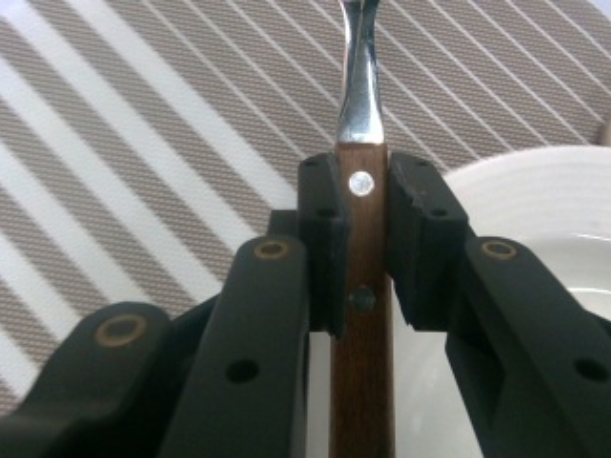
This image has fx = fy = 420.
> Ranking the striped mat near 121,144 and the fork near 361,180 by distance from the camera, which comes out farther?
The striped mat is farther.
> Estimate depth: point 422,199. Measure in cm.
About 8.6 cm from the camera.
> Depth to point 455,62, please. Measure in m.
Around 0.173 m.
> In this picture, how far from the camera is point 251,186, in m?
About 0.166 m from the camera.
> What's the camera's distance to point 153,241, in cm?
Roughly 16.3 cm.
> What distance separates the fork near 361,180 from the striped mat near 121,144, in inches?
Approximately 4.4 in.
